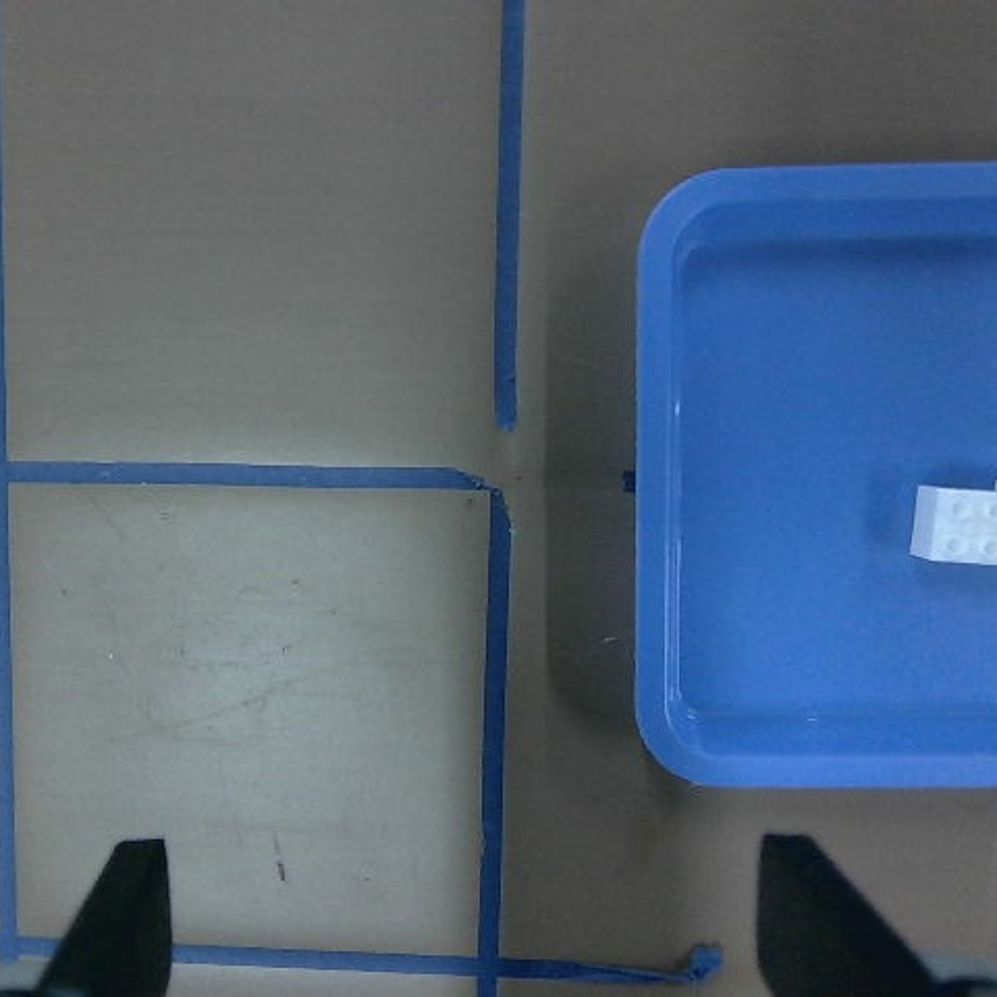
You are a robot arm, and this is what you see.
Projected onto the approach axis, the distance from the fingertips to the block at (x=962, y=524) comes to 10 in.
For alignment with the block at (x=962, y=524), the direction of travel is right.
